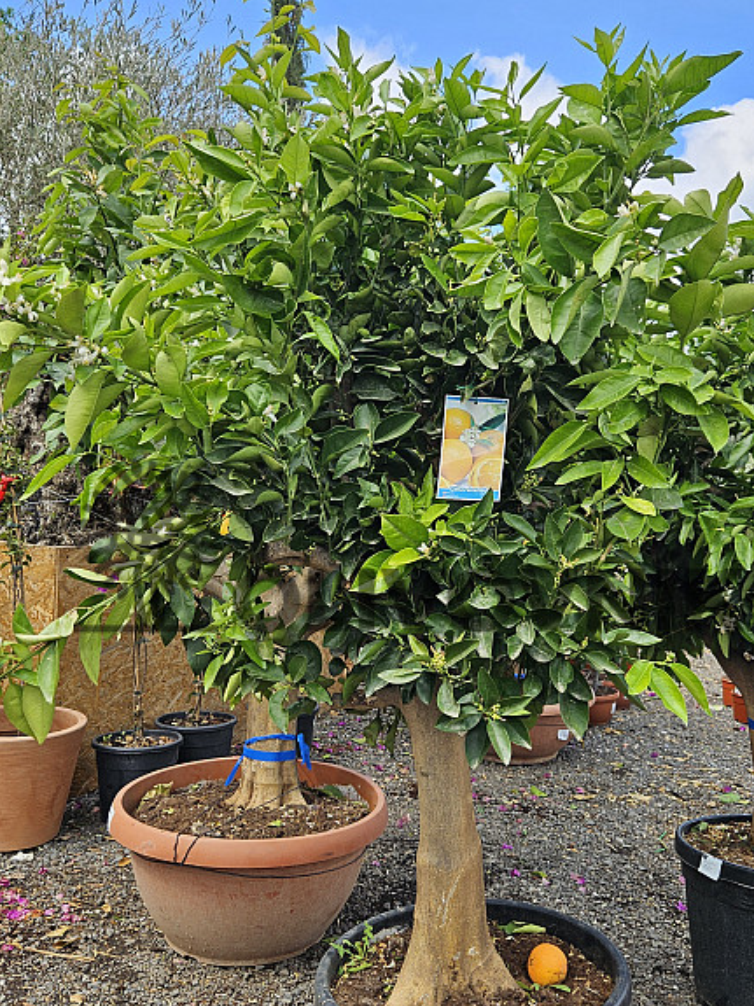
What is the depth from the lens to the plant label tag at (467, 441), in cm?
149.2
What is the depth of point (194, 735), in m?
4.38
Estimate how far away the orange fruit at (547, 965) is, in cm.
193.9
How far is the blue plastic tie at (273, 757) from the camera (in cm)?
294.1
